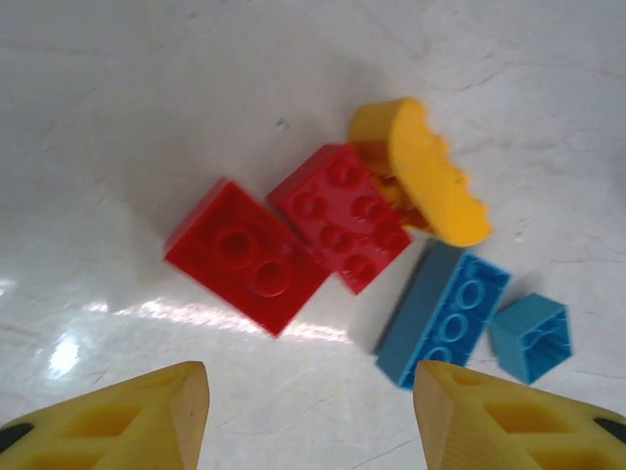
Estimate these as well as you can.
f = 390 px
Horizontally speaking, does the small blue brick at column 530, row 336 need to move left or right to be in the middle of the image?
1. left
2. right
1

The small blue brick at column 530, row 336 is the target. Which way does the curved yellow brick at column 421, row 170 have to move in the image to reach it, right or left?
1. left
2. right
2

If someone dragged the small blue brick at column 530, row 336 to the curved yellow brick at column 421, row 170, would that drag bring the object closer to the camera or farther from it?
1. farther
2. closer
2

When the small blue brick at column 530, row 336 is moved to the curved yellow brick at column 421, row 170, is the motion up or down in the image?
1. down
2. up
2

